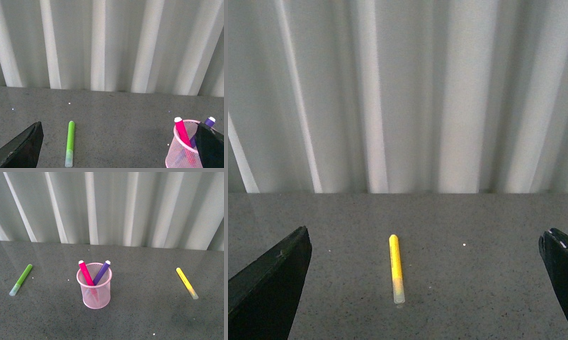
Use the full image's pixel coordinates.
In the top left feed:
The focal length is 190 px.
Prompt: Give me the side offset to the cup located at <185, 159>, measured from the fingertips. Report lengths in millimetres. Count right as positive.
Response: 153

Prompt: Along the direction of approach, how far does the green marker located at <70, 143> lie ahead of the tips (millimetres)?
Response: 248

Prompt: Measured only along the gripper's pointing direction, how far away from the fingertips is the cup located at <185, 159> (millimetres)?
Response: 166

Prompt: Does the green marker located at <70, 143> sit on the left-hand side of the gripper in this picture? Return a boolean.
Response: True

